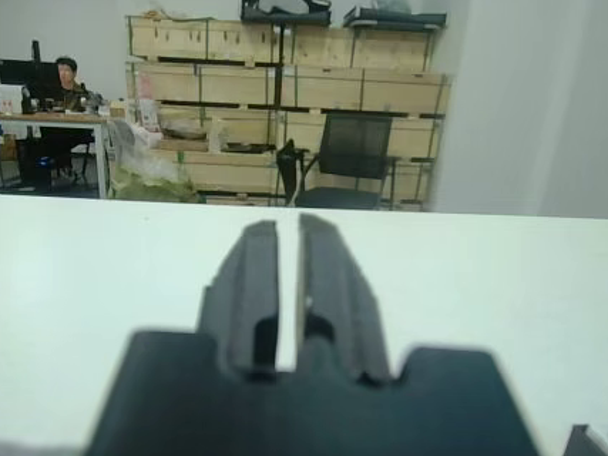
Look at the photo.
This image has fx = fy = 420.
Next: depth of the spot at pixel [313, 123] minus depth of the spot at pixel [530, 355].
3.03 metres
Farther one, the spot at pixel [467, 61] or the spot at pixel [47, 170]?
the spot at pixel [47, 170]
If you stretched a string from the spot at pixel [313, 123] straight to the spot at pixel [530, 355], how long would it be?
3.16 metres
